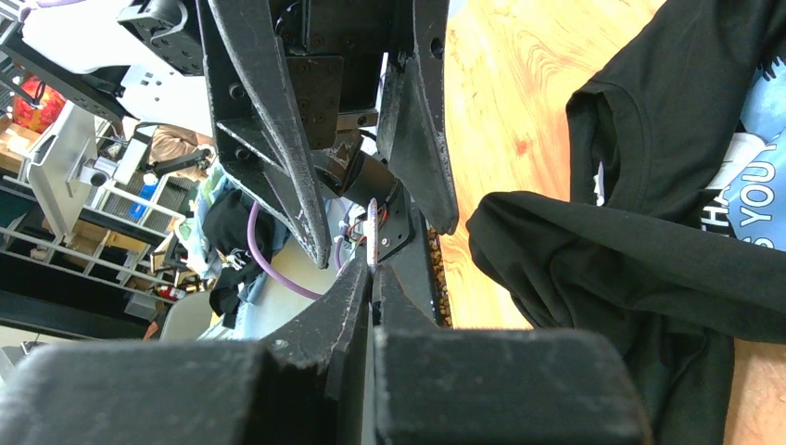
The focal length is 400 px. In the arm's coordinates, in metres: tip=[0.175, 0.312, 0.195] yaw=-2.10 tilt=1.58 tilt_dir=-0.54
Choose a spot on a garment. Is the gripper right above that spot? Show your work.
Garment: at (613, 269)
Where the gripper would land: (598, 380)
Error right in the picture: about 0.044 m
Error up in the picture: about 0.037 m
Picture right, in the arm's axes = (cos(yaw), sin(yaw)) = (cos(-2.10), sin(-2.10)) = (-0.505, -0.863)
Picture up, in the arm's axes = (-sin(yaw), cos(yaw)) = (0.863, -0.505)
Move = error right * picture right + error up * picture up = 0.044 * (-0.505, -0.863) + 0.037 * (0.863, -0.505) = (0.010, -0.057) m
Goal = tip + move = (0.175, 0.312) + (0.010, -0.057) = (0.185, 0.255) m
Distance to move = sqrt(0.010^2 + (-0.057)^2) = 0.058 m
Lined up (within 0.02 m)? 0.058 >= 0.02, so no
